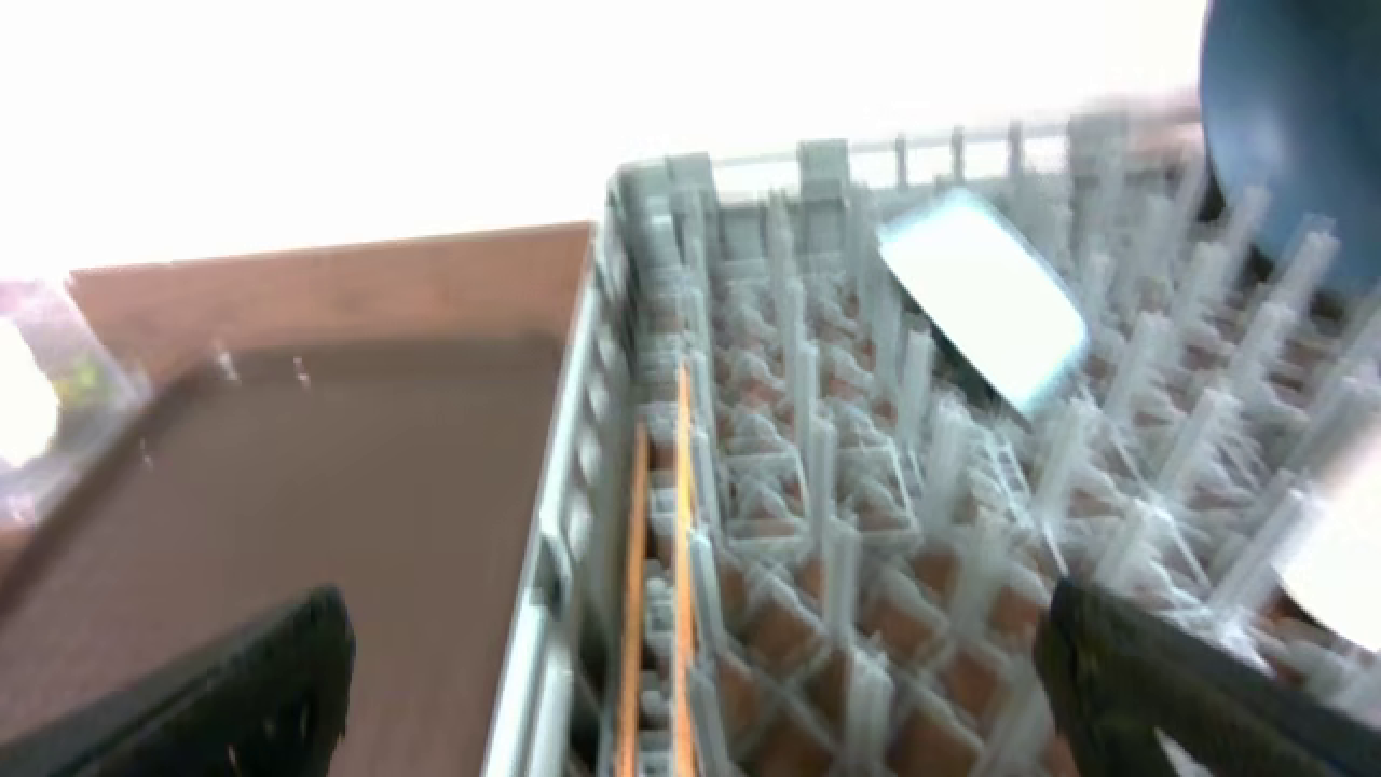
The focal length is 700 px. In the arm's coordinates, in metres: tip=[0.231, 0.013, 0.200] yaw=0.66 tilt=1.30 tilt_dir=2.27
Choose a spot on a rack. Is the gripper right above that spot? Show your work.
Rack: pixel (862, 499)
Going straight down, the gripper lands: below the picture
Gap right in the picture ~ 0.062 m
Gap up in the picture ~ 0.183 m
Picture right, in the arm's axes = (cos(yaw), sin(yaw)) = (cos(0.66), sin(0.66)) = (0.790, 0.613)
Picture up, in the arm's axes = (-sin(yaw), cos(yaw)) = (-0.613, 0.790)
Move = gap right * picture right + gap up * picture up = 0.062 * (0.790, 0.613) + 0.183 * (-0.613, 0.790) = (-0.063, 0.183) m
New position = tip + move = (0.231, 0.013) + (-0.063, 0.183) = (0.168, 0.196) m
Distance to move = sqrt((-0.063)**2 + 0.183**2) = 0.194 m
Lined up (within 0.02 m)? 0.194 >= 0.02, so no
